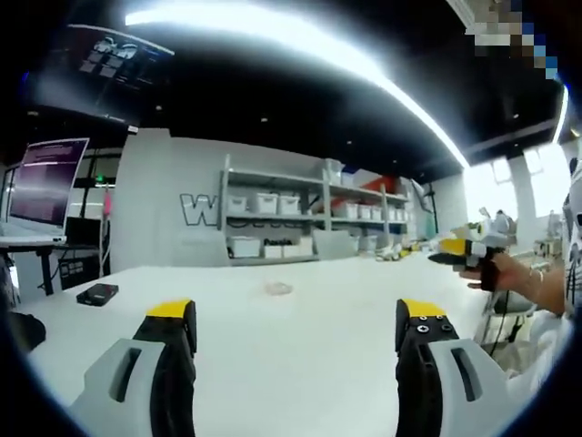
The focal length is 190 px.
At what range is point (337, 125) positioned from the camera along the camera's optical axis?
9.059 feet

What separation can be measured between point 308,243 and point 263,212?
0.826m

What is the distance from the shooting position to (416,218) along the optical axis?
4.669 m

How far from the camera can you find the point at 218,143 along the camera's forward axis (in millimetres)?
2863

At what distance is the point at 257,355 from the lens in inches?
7.66

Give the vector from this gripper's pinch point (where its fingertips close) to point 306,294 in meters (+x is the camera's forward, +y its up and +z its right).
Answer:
(0.384, -0.159, 0.039)

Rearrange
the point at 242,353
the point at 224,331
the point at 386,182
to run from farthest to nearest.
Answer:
the point at 386,182, the point at 224,331, the point at 242,353

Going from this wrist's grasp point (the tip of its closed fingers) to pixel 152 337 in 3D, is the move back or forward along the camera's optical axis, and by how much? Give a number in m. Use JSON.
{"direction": "back", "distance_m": 0.067}

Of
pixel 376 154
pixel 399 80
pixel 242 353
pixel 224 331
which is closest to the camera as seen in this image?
pixel 242 353

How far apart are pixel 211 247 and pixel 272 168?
2.210m

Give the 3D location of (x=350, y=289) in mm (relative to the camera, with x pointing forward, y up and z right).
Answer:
(538, -210, 171)

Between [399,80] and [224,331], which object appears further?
[399,80]

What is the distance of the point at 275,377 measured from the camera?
15.0cm

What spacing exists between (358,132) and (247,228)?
2422mm

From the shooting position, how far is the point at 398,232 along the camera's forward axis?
4287 millimetres

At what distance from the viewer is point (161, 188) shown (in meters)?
2.263

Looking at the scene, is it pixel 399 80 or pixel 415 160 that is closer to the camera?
pixel 399 80

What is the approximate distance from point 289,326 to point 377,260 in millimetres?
1036

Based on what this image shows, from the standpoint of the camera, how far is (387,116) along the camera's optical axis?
8.138ft

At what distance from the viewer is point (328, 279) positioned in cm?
71.7

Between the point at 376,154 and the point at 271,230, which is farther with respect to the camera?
the point at 376,154

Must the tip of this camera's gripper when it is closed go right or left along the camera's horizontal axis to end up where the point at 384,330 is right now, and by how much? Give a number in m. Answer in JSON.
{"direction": "right", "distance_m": 0.141}

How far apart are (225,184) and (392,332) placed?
2.306 m

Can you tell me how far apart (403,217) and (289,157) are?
2.923m

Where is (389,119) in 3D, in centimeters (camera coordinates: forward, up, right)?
(254.8, 160.5, 155.1)

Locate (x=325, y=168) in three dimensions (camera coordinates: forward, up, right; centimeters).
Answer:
(312.6, 83.7, 52.2)

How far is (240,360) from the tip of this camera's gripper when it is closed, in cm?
14.3
